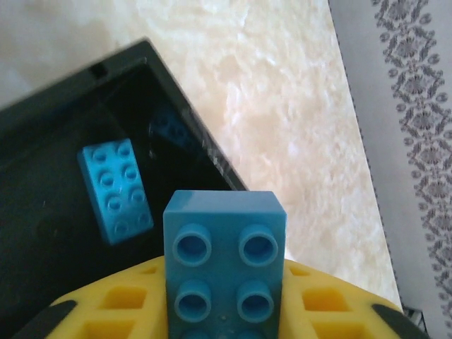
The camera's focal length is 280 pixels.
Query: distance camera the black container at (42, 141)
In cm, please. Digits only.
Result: 17.5
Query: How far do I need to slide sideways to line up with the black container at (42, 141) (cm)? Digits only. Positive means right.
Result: -11.5
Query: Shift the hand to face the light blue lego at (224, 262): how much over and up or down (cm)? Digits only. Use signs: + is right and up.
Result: [0.0, 1.9]
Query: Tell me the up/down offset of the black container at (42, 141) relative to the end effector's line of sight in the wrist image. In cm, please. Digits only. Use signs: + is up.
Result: 1.2
